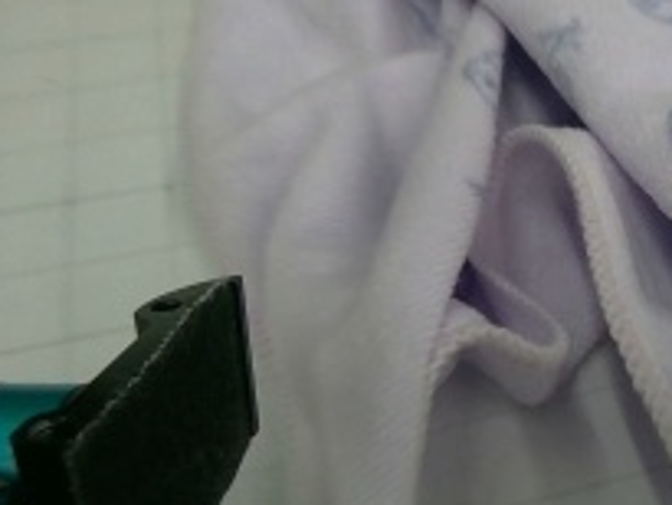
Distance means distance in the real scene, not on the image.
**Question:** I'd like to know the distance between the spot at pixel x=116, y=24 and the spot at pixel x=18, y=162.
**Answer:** I'd say 5.4 cm.

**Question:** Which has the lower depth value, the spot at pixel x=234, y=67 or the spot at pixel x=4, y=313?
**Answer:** The spot at pixel x=4, y=313, by the look of it.

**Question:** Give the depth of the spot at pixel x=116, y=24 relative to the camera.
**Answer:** I'd estimate 22.5 cm.

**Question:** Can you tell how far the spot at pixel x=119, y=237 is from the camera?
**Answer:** Roughly 18.1 cm from the viewpoint.

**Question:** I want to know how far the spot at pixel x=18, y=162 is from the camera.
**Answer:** 19.7 cm.

